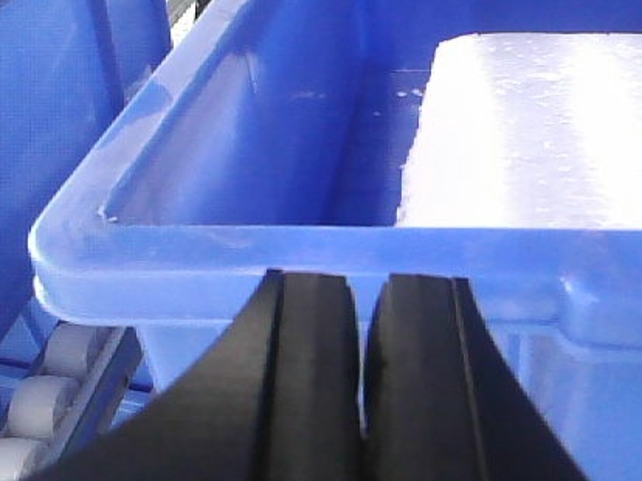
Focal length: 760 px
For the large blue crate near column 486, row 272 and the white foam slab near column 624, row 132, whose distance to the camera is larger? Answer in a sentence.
Comparing the white foam slab near column 624, row 132 and the large blue crate near column 486, row 272, the more distant object is the white foam slab.
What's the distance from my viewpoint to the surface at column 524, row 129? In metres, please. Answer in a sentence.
The range from the camera to the surface at column 524, row 129 is 0.367 m.
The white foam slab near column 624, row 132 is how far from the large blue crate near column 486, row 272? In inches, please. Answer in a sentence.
Measured in 3D, the distance from the large blue crate near column 486, row 272 to the white foam slab near column 624, row 132 is 10.0 in.
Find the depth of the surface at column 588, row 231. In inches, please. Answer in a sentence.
The estimated depth of the surface at column 588, row 231 from the camera is 6.2 in.
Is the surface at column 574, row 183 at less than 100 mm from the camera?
Nope.
